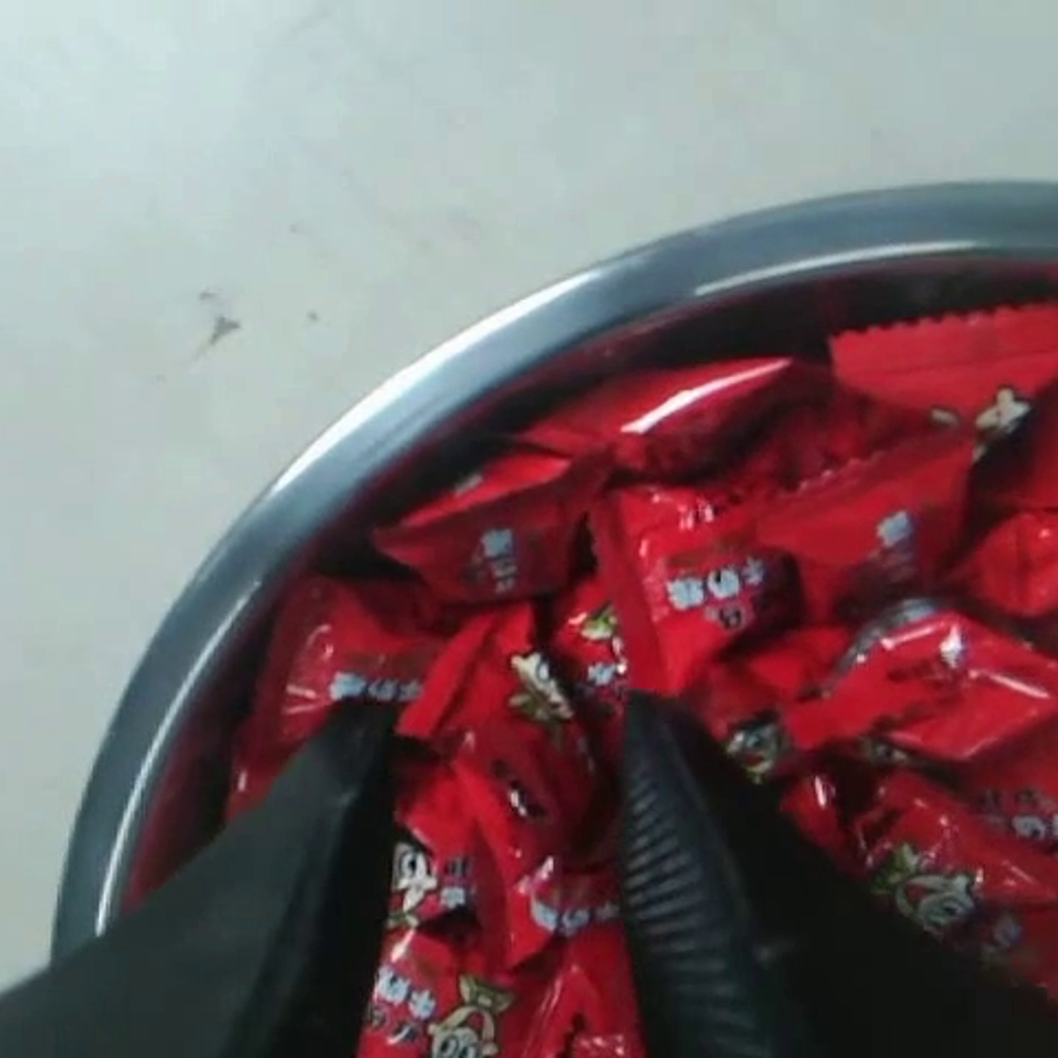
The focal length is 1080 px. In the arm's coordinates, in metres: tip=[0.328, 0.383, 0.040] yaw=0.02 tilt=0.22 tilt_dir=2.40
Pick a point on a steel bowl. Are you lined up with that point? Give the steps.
Steel bowl: pixel (256, 532)
Spot straight below the gripper: (540, 670)
Error right in the image ≈ -0.035 m
Error up in the image ≈ 0.021 m
Image right, in the arm's axes = (cos(yaw), sin(yaw)) = (cos(0.02), sin(0.02)) = (1.000, 0.020)
Image up, in the arm's axes = (-sin(yaw), cos(yaw)) = (-0.020, 1.000)
Move = error right × image right + error up × image up = -0.035 × (1.000, 0.020) + 0.021 × (-0.020, 1.000) = (-0.035, 0.020) m
New position = tip + move = (0.328, 0.383) + (-0.035, 0.020) = (0.293, 0.403) m
Length of the move = √((-0.035)² + 0.020²) = 0.040 m
Lined up (within 0.02 m)? 0.040 ≥ 0.02, so no
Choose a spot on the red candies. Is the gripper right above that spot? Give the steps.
Red candies: pixel (871, 664)
Spot straight below the gripper: (540, 670)
Error right in the image ≈ 0.043 m
Error up in the image ≈ 0.004 m
Image right, in the arm's axes = (cos(yaw), sin(yaw)) = (cos(0.02), sin(0.02)) = (1.000, 0.020)
Image up, in the arm's axes = (-sin(yaw), cos(yaw)) = (-0.020, 1.000)
Move = error right × image right + error up × image up = 0.043 × (1.000, 0.020) + 0.004 × (-0.020, 1.000) = (0.043, 0.005) m
New position = tip + move = (0.328, 0.383) + (0.043, 0.005) = (0.371, 0.388) m
Length of the move = √(0.043² + 0.005²) = 0.043 m
Lined up (within 0.02 m)? 0.043 ≥ 0.02, so no
